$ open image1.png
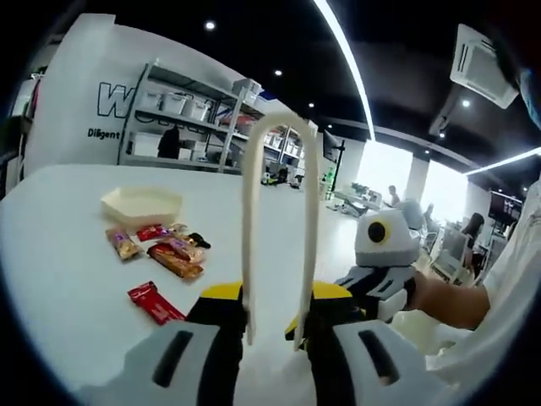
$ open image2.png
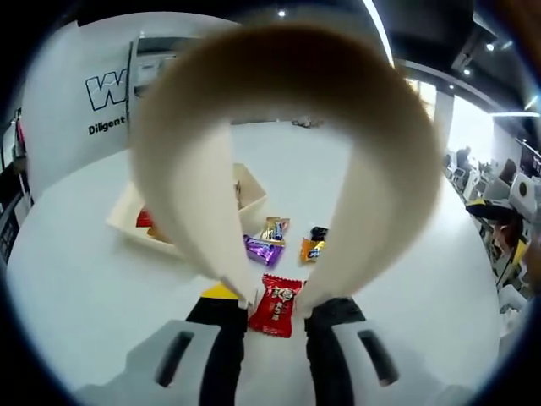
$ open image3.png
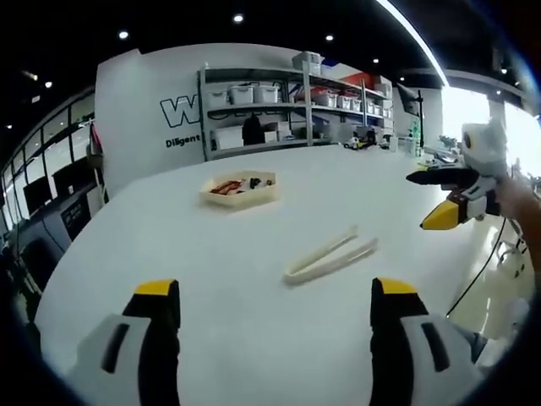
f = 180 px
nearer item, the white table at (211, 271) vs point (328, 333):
point (328, 333)
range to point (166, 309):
65mm
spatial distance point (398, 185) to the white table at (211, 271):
535mm
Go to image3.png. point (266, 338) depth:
126mm
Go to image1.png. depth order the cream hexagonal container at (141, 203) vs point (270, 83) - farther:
point (270, 83)
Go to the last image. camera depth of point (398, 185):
446mm
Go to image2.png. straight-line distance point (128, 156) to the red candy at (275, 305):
655mm
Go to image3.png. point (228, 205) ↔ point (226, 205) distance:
34mm
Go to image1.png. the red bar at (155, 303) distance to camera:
130mm
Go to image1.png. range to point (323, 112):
4711mm
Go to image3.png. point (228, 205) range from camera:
371mm
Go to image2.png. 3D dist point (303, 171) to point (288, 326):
309mm
